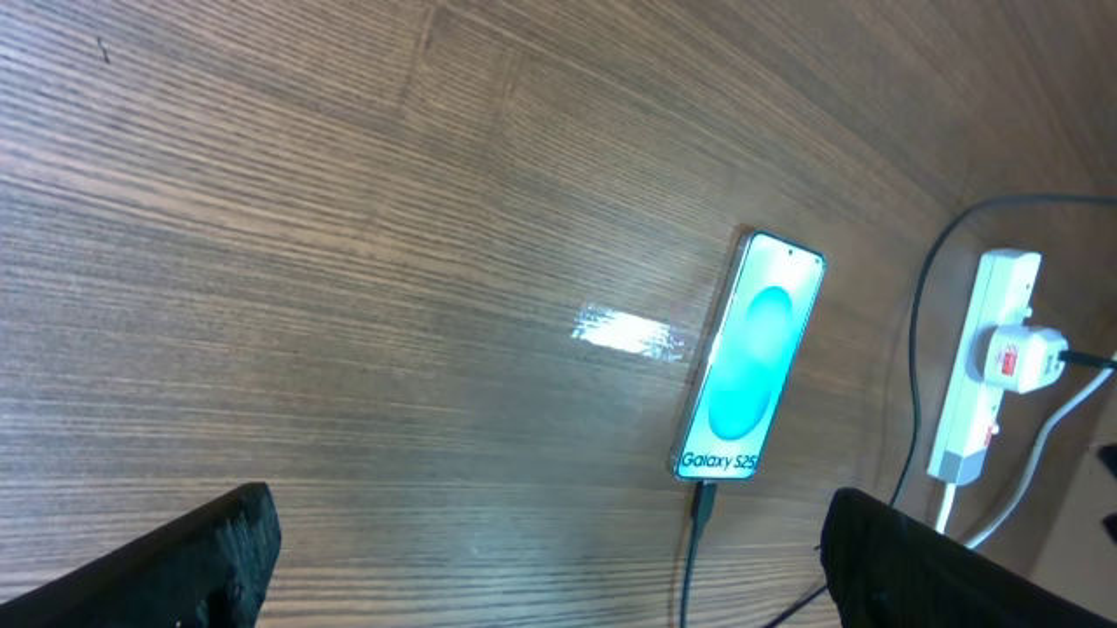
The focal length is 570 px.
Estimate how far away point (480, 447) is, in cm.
25.6
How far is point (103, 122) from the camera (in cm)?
16.3
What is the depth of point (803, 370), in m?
0.37
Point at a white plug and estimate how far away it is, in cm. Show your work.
Position in the image: (1021, 368)
Endpoints: (988, 350), (1061, 367)
Size in the image = sqrt((1061 - 988)^2 + (367 - 350)^2) = 75 px
Actual size: about 5.4 cm
Depth = focal length * actual size / size in the image = 570 * 5.4 / 75 = 41.0 cm
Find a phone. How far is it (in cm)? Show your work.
Position in the image: (777, 269)
Endpoints: (707, 479), (786, 242)
Size in the image = sqrt((786 - 707)^2 + (479 - 242)^2) = 250 px
Actual size: about 14.2 cm
Depth = focal length * actual size / size in the image = 570 * 14.2 / 250 = 32.4 cm
